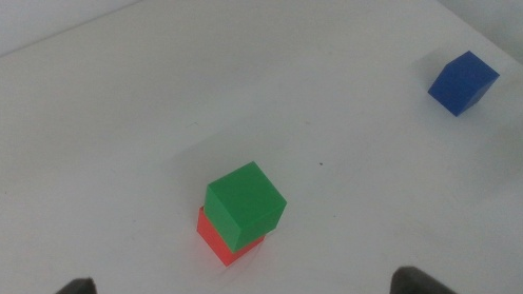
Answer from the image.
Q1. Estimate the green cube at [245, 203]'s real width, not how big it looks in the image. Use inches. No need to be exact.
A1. approximately 3 inches

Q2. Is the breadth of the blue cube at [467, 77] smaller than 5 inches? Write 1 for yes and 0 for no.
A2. 1

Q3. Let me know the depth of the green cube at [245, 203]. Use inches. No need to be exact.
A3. approximately 16 inches

